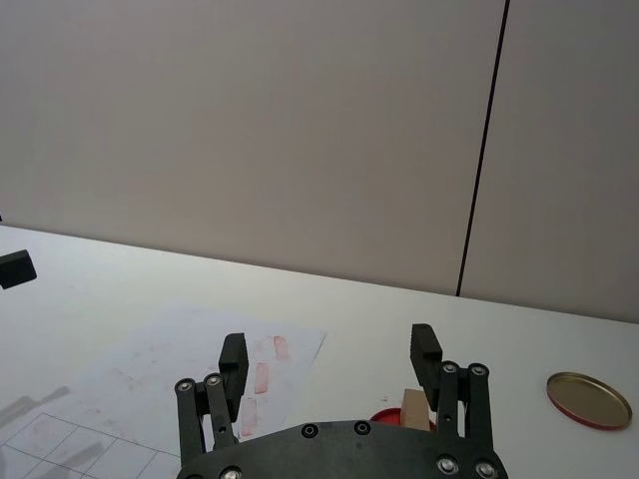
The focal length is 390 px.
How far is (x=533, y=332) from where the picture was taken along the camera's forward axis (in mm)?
484

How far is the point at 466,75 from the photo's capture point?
1.573ft

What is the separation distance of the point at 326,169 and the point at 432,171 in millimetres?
146

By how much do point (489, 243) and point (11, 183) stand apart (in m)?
0.841

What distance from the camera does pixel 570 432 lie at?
0.355m

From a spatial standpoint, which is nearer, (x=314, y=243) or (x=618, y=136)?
(x=618, y=136)

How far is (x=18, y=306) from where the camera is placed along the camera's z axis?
0.505m

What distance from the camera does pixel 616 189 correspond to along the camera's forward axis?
473 millimetres

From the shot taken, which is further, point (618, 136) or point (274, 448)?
point (618, 136)

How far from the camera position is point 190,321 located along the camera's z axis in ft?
1.604

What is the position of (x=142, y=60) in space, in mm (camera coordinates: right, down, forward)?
(-267, -267, 580)

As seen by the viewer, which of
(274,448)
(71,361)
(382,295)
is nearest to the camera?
(274,448)

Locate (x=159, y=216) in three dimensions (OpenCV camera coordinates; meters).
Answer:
(-0.275, -0.040, 0.663)

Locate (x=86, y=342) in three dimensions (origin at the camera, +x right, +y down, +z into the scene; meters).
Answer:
(-0.270, 0.119, 0.446)

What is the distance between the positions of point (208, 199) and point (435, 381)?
1.792 feet

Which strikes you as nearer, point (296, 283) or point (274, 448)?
point (274, 448)

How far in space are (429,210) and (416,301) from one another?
128mm

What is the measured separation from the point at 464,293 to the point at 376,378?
0.220 metres

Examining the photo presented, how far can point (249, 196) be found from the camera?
60.7cm

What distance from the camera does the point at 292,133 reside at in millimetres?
559

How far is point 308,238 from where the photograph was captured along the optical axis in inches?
23.65

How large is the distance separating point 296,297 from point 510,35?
1.373ft

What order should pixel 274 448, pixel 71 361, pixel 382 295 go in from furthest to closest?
pixel 382 295 > pixel 71 361 > pixel 274 448
